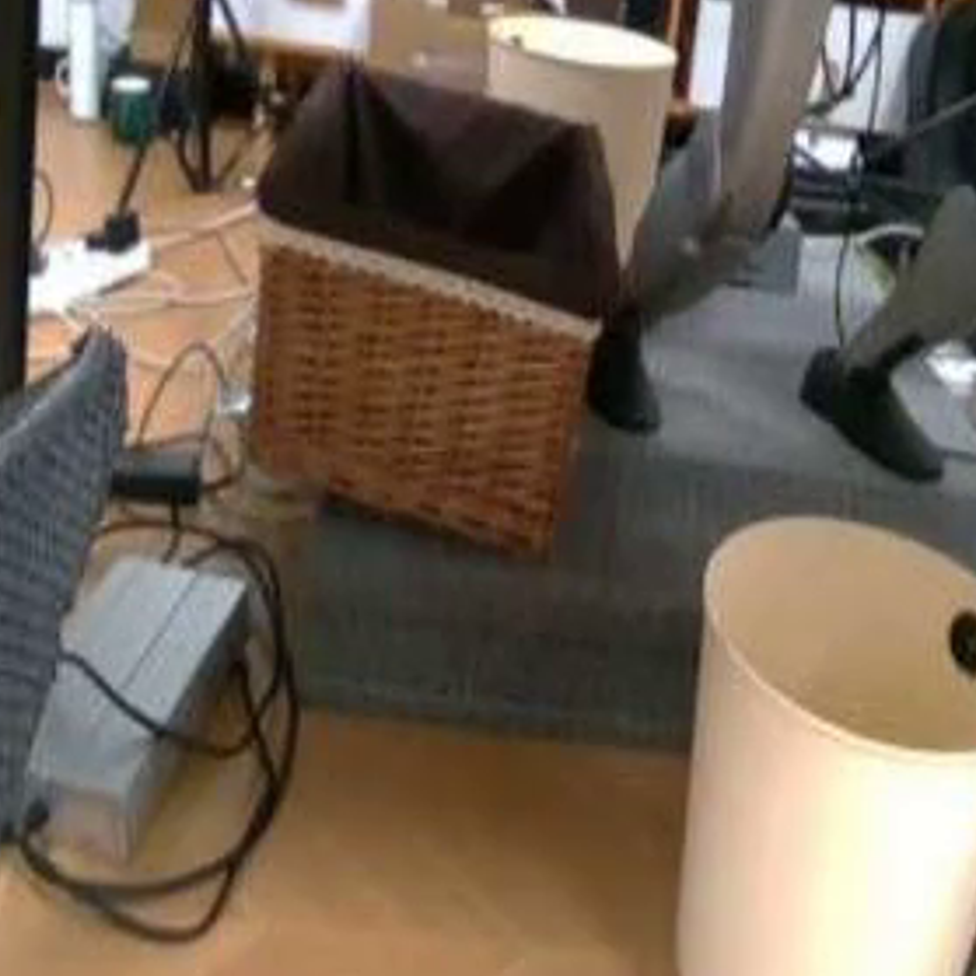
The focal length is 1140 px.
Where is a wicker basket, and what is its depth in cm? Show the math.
Pixel: (414, 386)
Edge pixels: (261, 348), (574, 439)
Apparent size = sqrt((574 - 261)^2 + (439 - 348)^2) = 326 px
Actual size: about 28.8 cm
Distance from the camera = focal length * actual size / apparent size = 1140 * 28.8 / 326 = 100.7 cm
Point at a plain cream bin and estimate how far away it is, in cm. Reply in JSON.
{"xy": [872, 687], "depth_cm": 85.5}
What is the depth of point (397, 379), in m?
1.023
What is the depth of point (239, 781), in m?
0.963
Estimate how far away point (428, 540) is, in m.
1.058
